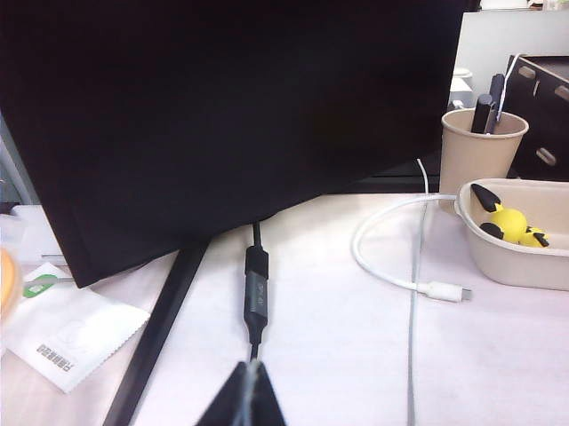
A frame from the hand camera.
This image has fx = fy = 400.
> Is the black-eared plush seen at (507, 224) to the gripper's left or to its right?
right
> how far do the fingers have to go forward to get to the black-eared plush seen at (507, 224)
[centimeters]
23.0
